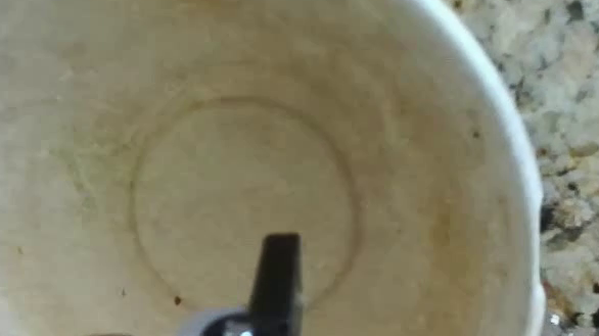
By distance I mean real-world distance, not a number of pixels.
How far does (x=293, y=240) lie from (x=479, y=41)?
0.134 m

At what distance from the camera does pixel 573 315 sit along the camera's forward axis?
26.4 cm

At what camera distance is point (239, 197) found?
0.264 meters

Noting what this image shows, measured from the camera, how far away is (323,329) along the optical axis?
0.259 meters

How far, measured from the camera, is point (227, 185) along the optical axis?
263 mm

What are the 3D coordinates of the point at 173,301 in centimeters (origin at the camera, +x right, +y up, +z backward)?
(-4.5, -4.9, -27.3)

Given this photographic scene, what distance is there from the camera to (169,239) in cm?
26.9

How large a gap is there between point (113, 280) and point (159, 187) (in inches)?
1.38

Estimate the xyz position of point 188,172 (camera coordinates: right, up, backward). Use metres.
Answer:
(-0.038, -0.002, -0.262)

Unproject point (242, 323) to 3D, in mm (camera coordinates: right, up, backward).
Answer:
(-9, -25, -119)

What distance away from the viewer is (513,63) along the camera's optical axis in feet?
0.831

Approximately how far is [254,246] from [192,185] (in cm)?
3.0

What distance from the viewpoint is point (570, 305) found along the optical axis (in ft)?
0.866

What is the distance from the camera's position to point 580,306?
10.36 inches

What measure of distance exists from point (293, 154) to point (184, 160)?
0.038 metres

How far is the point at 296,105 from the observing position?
0.806 ft

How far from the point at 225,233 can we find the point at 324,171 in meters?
0.043
